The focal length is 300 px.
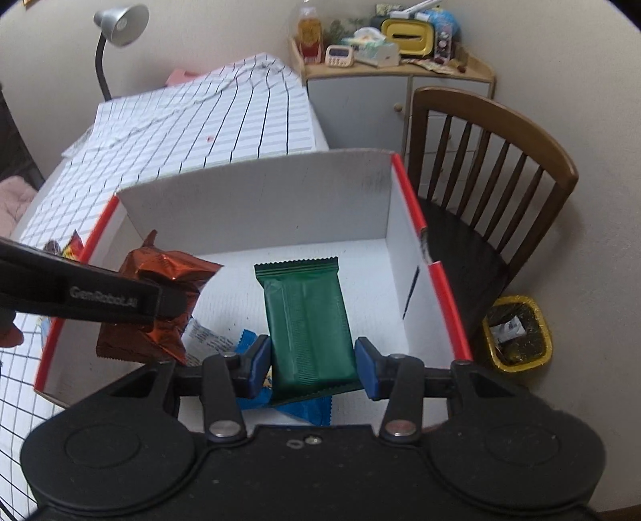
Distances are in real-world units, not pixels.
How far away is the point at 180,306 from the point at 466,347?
0.556 ft

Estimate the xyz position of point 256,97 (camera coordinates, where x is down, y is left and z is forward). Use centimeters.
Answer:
(-43.5, 14.6, 63.6)

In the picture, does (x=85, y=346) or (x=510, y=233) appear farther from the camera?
(x=510, y=233)

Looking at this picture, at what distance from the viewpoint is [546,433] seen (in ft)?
0.147

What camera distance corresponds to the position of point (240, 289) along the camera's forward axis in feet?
0.979

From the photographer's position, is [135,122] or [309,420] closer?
[309,420]

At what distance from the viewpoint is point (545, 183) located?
515 millimetres

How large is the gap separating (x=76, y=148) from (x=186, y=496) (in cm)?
108.5

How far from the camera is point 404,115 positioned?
0.773m

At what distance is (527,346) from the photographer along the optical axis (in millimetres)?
739

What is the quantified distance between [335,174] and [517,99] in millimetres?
804

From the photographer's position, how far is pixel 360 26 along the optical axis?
0.729 m

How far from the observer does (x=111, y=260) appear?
0.787 ft

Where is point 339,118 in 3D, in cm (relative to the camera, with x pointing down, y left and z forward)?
(-44.0, -6.8, 76.0)

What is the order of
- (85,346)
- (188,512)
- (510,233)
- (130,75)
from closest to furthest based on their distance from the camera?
(188,512)
(85,346)
(510,233)
(130,75)

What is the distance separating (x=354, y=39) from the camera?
677 millimetres

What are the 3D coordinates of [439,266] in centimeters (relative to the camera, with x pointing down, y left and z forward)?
(-0.4, -7.3, 16.5)

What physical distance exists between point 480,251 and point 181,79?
1.106 m

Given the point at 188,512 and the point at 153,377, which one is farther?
the point at 153,377

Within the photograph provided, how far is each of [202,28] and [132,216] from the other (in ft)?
3.010

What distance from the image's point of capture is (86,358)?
0.621 ft

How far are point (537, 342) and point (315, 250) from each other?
2.647 ft

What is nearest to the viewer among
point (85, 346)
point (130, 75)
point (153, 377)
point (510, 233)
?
point (153, 377)
